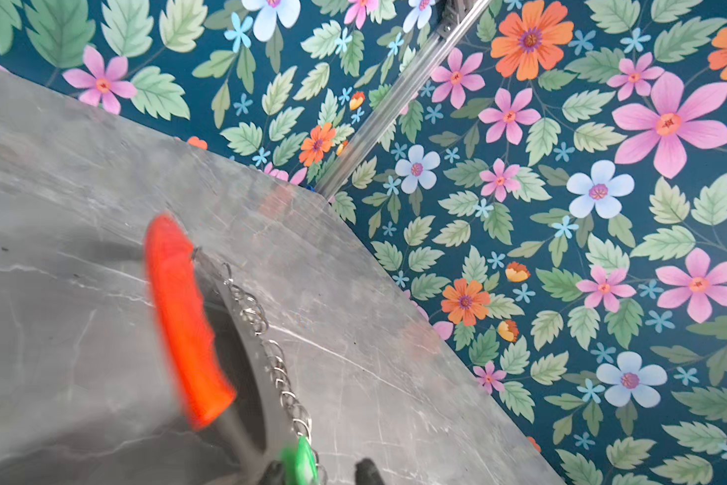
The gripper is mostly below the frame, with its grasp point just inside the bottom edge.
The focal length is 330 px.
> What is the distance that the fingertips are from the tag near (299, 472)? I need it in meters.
around 0.018 meters
